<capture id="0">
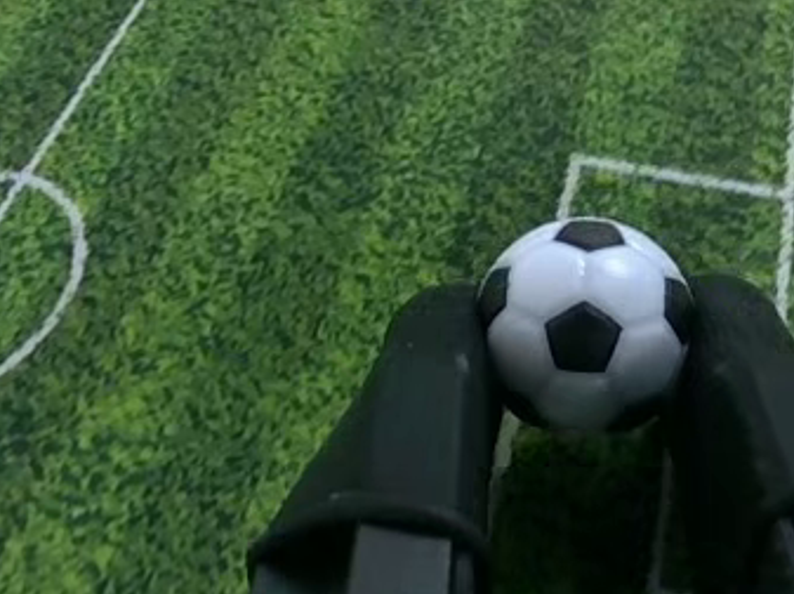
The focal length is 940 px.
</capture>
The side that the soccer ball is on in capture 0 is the right.
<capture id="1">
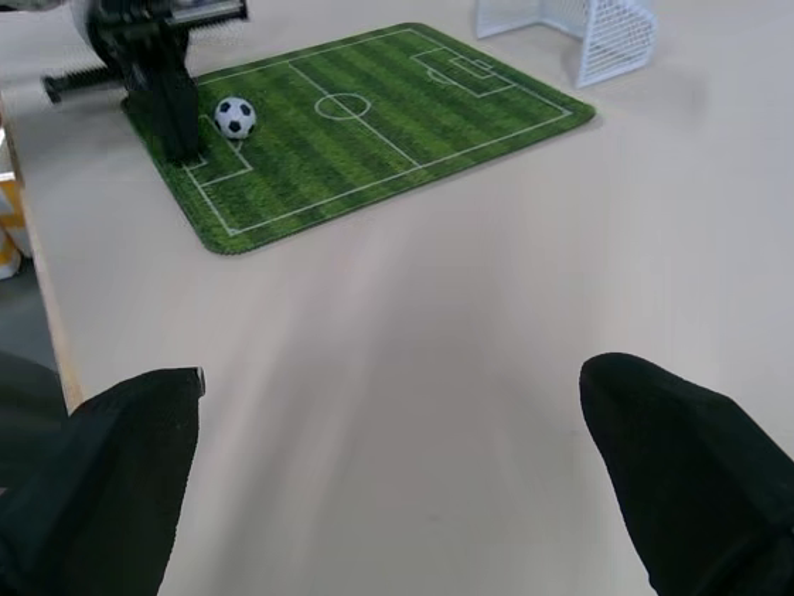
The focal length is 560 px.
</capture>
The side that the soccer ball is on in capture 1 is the left.
